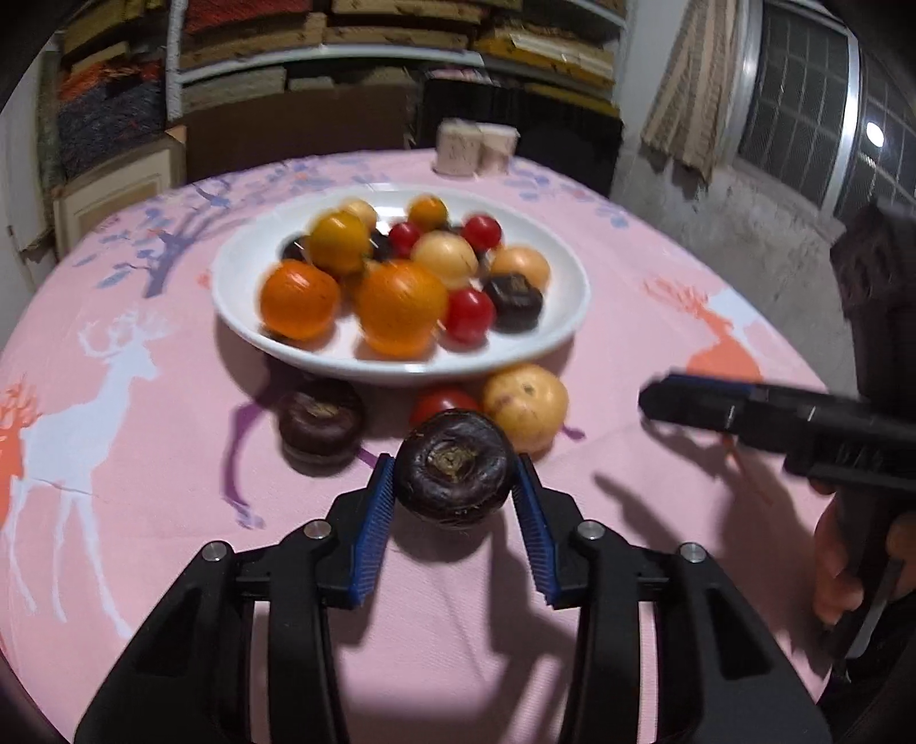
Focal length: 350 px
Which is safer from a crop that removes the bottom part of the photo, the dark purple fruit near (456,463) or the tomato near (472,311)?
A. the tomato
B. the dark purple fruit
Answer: A
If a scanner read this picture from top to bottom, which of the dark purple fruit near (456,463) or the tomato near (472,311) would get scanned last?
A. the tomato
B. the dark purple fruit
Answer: B
